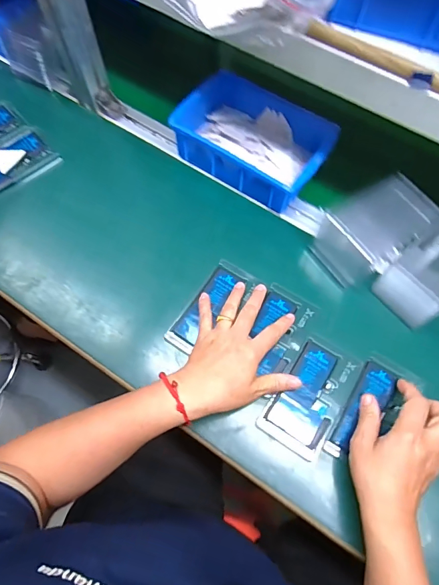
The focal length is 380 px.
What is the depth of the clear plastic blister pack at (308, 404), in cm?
43.6
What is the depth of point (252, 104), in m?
0.514
